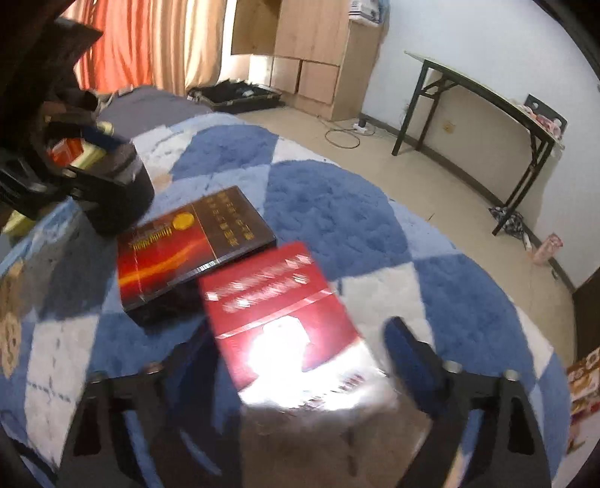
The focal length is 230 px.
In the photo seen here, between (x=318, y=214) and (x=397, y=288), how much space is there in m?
0.089

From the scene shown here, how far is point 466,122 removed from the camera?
1.259m

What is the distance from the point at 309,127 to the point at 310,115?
271mm

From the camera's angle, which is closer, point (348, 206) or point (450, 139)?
point (348, 206)

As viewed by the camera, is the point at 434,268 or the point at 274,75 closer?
the point at 434,268

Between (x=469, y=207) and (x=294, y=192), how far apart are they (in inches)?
65.00

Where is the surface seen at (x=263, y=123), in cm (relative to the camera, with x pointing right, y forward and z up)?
(-28.8, 161.6, 97.0)

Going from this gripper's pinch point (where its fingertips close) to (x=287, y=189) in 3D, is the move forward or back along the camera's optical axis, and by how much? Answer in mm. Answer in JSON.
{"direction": "forward", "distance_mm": 85}

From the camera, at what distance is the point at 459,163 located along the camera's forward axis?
1481 mm

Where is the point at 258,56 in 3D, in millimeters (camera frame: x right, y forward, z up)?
(-432, 1782, 1958)

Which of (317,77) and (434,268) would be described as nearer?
(434,268)

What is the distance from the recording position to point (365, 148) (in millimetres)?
1564

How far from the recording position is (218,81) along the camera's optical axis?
6.298 ft

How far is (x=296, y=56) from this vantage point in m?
1.536

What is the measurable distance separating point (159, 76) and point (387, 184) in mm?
1999

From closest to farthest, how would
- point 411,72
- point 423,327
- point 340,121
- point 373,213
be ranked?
point 423,327, point 373,213, point 411,72, point 340,121

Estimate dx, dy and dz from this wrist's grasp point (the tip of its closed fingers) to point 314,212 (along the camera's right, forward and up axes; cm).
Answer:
(1.0, 7.1, 6.9)

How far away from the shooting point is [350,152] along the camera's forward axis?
1.485 m

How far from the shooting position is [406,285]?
0.161 metres

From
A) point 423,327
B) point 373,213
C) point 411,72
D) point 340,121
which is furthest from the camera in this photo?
point 340,121

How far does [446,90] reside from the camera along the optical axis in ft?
3.864

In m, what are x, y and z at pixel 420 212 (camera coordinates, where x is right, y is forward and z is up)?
(0.675, 1.211, 0.212)

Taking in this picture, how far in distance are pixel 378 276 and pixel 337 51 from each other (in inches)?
74.27

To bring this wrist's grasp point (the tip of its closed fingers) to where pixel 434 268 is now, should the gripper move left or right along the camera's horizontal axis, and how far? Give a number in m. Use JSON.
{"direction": "right", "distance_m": 0.109}

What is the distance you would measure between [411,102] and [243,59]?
181.3cm

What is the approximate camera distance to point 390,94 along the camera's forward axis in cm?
157.5

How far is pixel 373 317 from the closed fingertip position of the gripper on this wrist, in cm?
4.8
